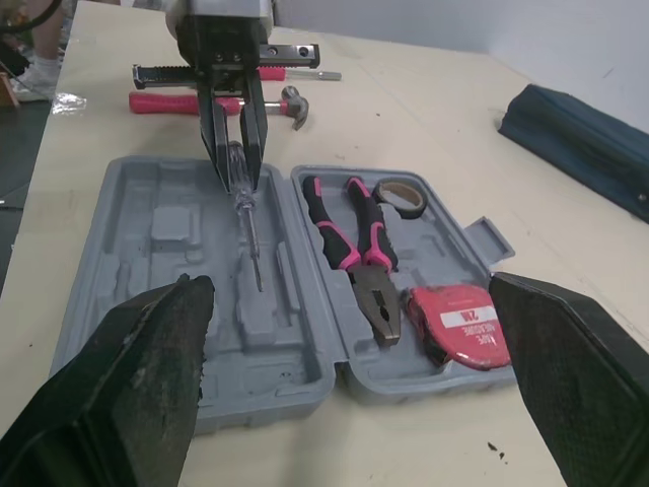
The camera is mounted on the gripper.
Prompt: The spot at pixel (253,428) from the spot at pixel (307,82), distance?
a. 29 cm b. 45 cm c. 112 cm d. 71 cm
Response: b. 45 cm

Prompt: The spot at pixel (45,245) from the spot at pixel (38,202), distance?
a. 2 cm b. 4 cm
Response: b. 4 cm

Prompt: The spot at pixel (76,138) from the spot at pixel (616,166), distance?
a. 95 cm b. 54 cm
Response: b. 54 cm

